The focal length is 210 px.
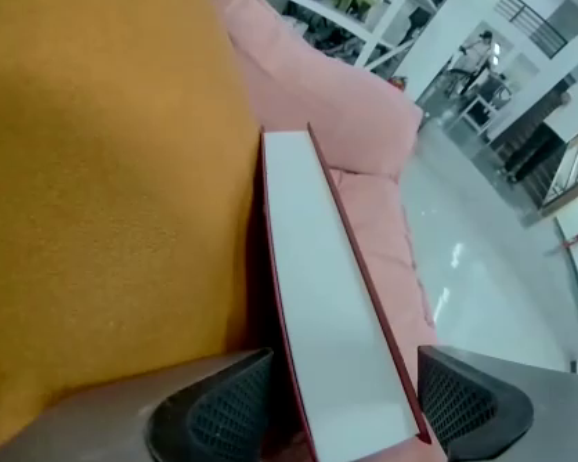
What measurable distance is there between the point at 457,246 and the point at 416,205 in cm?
39.9

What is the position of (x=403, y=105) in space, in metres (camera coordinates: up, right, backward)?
(0.220, 0.181, -0.295)

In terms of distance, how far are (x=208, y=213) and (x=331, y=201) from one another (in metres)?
0.078

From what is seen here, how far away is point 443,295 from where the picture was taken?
2.902 ft

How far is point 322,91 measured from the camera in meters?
0.259

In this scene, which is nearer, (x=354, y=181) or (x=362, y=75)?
(x=362, y=75)

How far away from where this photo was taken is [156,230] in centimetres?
8.7

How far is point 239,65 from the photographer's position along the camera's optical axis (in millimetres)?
223

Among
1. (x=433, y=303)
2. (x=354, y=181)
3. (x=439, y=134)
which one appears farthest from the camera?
(x=439, y=134)

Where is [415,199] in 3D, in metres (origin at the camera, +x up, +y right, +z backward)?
(0.222, 0.819, -1.207)

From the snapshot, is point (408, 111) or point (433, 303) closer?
point (408, 111)

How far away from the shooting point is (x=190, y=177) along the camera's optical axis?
0.109 meters

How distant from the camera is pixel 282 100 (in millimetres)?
255

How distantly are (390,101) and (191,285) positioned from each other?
0.363 metres

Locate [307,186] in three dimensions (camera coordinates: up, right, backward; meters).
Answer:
(0.033, 0.013, -0.152)

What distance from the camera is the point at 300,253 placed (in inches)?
4.61

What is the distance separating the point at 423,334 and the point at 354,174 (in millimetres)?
302

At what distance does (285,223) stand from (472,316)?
1.368 meters

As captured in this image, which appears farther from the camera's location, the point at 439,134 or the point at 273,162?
the point at 439,134

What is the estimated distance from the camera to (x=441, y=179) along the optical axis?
1.458 meters

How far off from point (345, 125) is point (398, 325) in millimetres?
314

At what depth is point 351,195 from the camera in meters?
0.343

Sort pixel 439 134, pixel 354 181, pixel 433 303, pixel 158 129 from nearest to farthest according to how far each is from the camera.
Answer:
pixel 158 129, pixel 354 181, pixel 433 303, pixel 439 134
